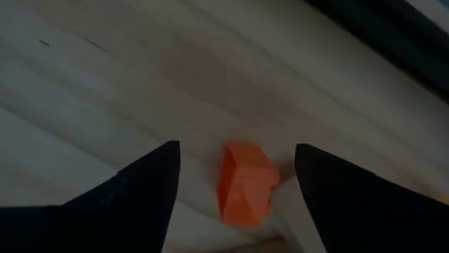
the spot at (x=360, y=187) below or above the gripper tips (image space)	below
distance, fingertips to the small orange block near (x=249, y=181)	27 mm
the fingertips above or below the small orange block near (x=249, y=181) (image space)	above
